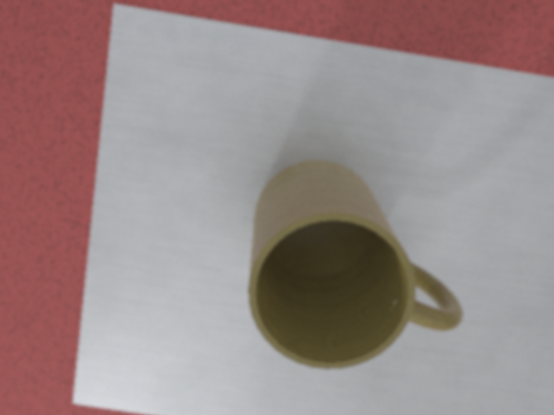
- depth from camera for the mug at x=335, y=271
- about 395 millimeters
- what depth is the point at x=481, y=395 at
- about 420 millimeters
- From the camera, how far is the point at x=81, y=337?
- about 408 millimeters
- Tell me the distance from the camera to the point at x=205, y=206.
- about 388 millimeters
- What's the depth of the point at x=134, y=129 in this frame?
- about 377 millimeters
